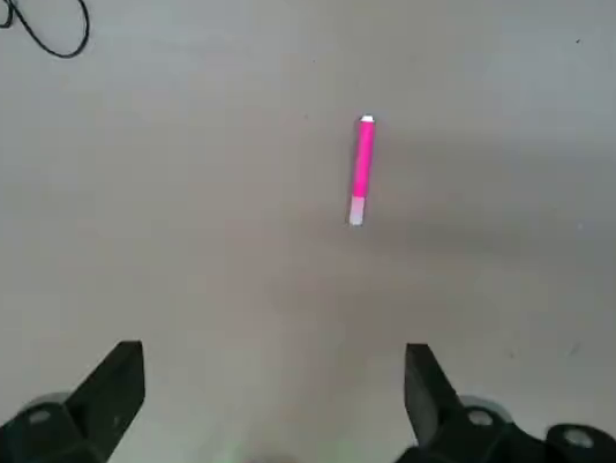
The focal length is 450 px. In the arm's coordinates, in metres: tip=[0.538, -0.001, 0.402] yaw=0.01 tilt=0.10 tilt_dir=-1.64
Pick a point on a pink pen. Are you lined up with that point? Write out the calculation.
Pink pen: pixel (360, 170)
Spot straight below the gripper: (302, 171)
Offset right in the picture ≈ 0.070 m
Offset up in the picture ≈ 0.002 m
Picture right, in the arm's axes = (cos(yaw), sin(yaw)) = (cos(0.01), sin(0.01)) = (1.000, 0.010)
Picture up, in the arm's axes = (-sin(yaw), cos(yaw)) = (-0.010, 1.000)
Move = offset right × picture right + offset up × picture up = 0.070 × (1.000, 0.010) + 0.002 × (-0.010, 1.000) = (0.070, 0.003) m
New position = tip + move = (0.538, -0.001) + (0.070, 0.003) = (0.608, 0.002) m
Length of the move = √(0.070² + 0.003²) = 0.070 m
Lined up (within 0.02 m)? 0.070 ≥ 0.02, so no
